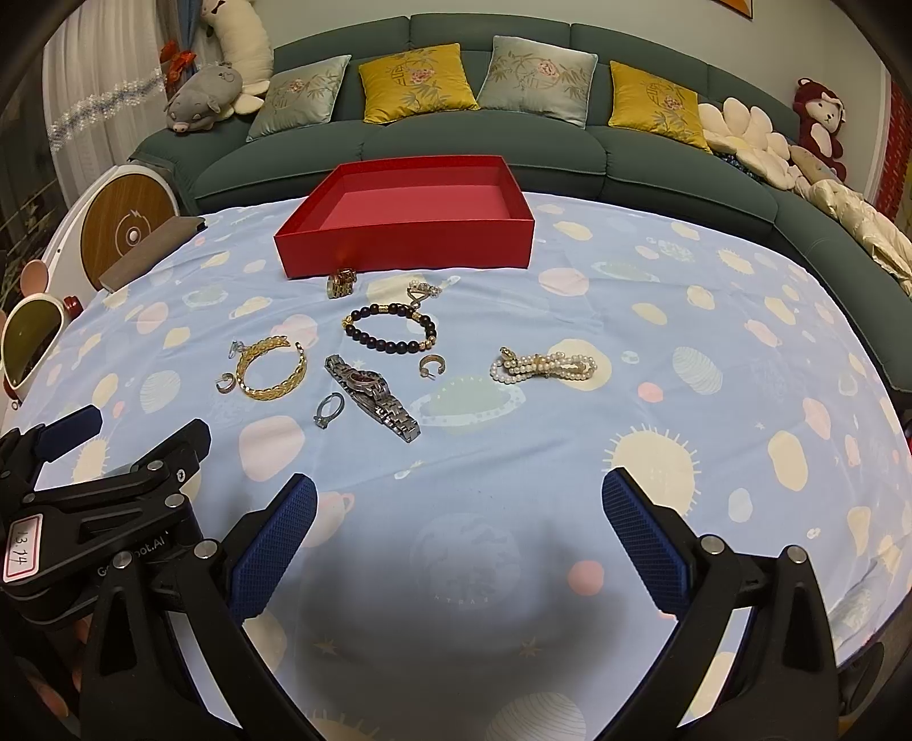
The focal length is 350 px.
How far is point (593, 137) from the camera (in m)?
0.831
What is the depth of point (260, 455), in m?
0.190
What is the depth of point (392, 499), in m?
0.175
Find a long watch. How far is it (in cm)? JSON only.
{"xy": [365, 387], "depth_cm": 22.1}
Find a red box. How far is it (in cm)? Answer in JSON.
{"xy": [454, 209], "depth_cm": 40.8}
